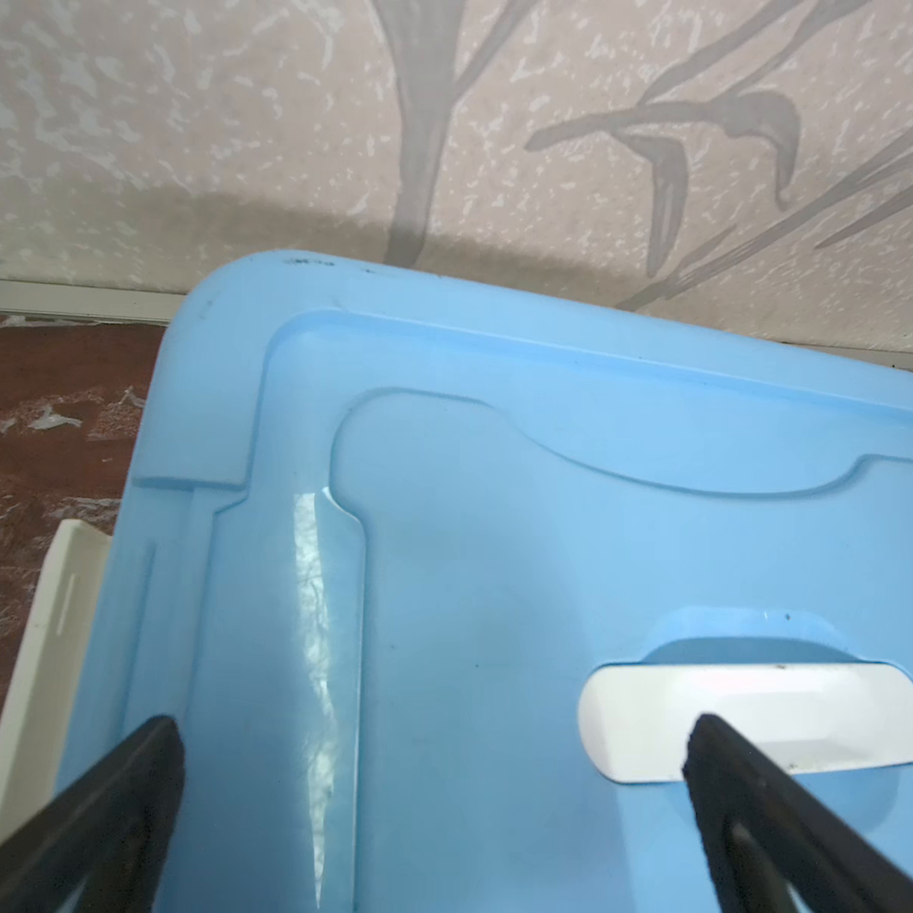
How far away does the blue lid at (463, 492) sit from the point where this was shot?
around 135 millimetres
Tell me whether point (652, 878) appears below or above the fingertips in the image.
below
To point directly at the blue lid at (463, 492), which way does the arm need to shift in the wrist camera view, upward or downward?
up
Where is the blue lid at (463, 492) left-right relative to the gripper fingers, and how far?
right: 9 millimetres
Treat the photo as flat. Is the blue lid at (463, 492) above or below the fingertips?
above
